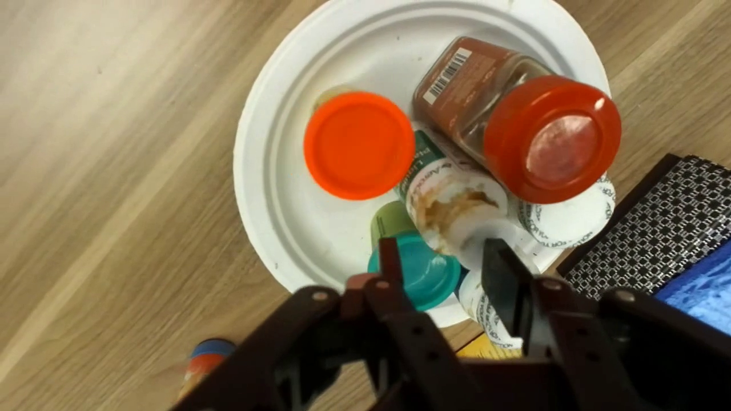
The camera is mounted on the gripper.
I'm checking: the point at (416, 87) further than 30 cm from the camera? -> No
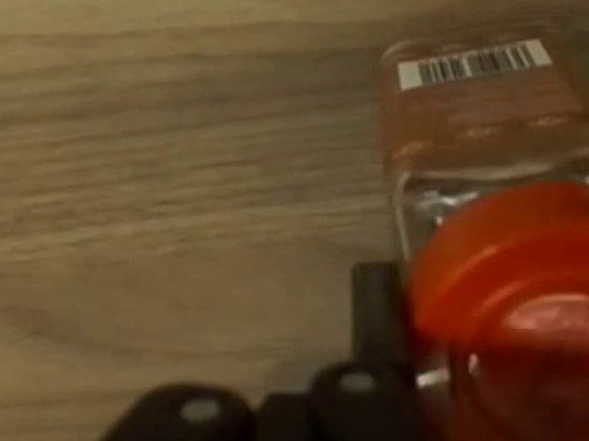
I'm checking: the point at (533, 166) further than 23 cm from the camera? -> No
